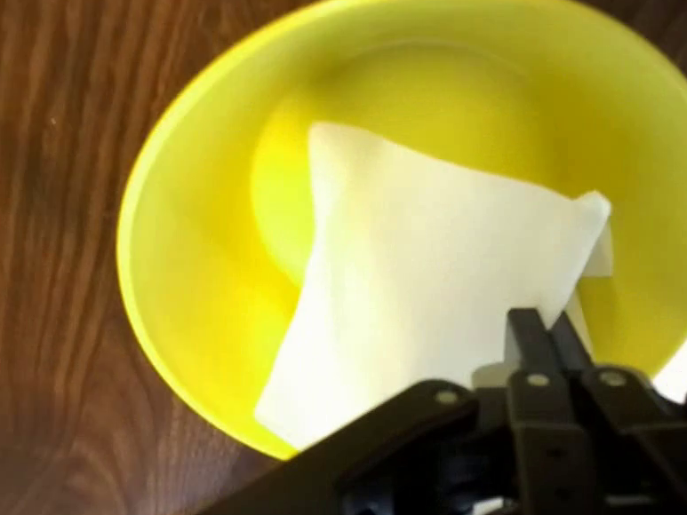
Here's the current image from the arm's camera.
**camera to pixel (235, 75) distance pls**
roughly 157 millimetres

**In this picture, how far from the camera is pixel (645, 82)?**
roughly 159 millimetres

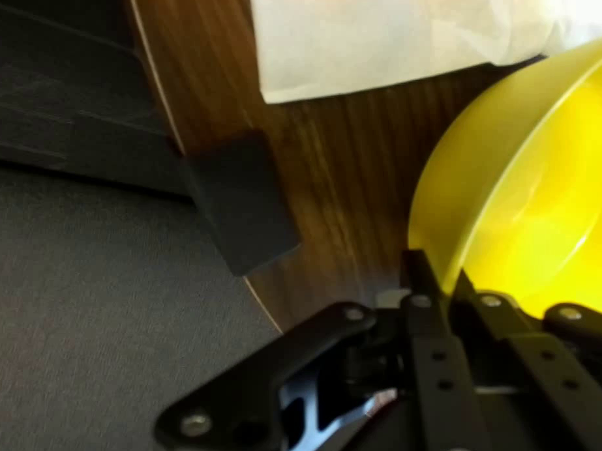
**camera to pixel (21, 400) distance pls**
roughly 862 millimetres

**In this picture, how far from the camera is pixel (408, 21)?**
roughly 165 millimetres

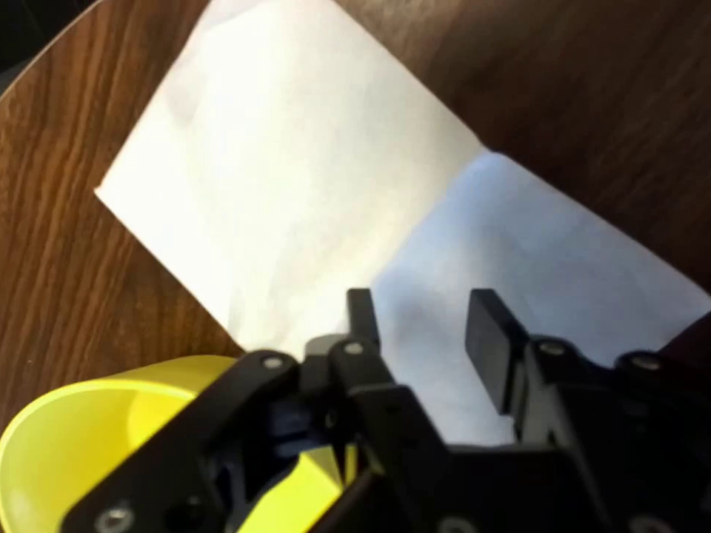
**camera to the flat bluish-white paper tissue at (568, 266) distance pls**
roughly 210 millimetres

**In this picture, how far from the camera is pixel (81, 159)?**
roughly 230 millimetres

